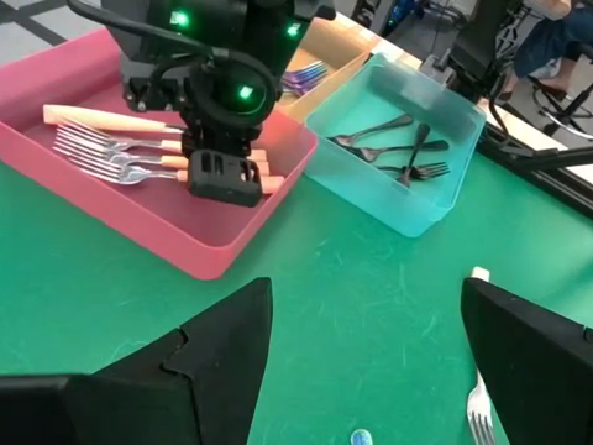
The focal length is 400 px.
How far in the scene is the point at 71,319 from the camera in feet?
1.035

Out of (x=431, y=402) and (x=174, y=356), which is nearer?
(x=174, y=356)

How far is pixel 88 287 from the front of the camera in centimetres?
33.4

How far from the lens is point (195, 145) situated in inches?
13.26

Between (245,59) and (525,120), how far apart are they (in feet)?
8.597

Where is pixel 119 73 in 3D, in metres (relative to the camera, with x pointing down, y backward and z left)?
(-0.169, -0.472, 0.200)

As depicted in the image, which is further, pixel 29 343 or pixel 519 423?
pixel 29 343

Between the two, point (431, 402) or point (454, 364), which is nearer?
point (431, 402)

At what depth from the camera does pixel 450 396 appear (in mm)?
352

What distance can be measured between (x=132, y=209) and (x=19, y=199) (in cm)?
12.1

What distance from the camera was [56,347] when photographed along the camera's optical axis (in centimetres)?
30.1

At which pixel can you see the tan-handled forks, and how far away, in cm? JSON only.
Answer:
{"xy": [117, 148], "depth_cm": 41.7}

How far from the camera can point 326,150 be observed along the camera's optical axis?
0.431 meters

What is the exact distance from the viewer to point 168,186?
0.412 metres

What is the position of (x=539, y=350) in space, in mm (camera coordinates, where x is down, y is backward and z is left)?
(24, -69, -45)

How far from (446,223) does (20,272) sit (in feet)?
1.436

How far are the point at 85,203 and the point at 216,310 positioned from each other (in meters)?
0.315

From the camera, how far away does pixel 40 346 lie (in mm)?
299
